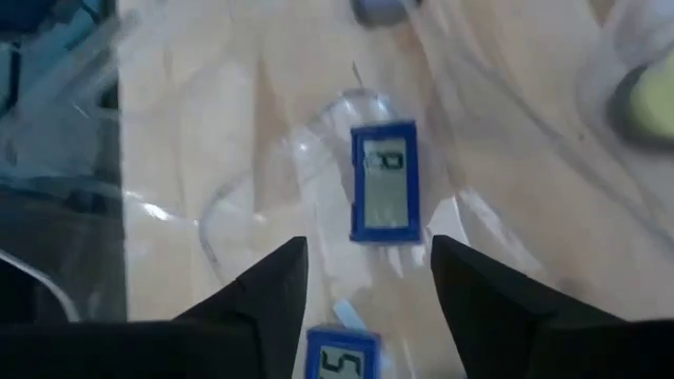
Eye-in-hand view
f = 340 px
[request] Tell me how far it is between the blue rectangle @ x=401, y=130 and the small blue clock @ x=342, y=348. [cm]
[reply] ~11.1 cm
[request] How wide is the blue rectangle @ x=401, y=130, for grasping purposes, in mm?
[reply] ~32 mm
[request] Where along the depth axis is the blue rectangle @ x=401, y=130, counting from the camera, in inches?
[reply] ~6.9 in
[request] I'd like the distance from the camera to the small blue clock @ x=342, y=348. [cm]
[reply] ~15.9 cm
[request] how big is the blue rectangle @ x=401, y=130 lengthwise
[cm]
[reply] ~6.1 cm
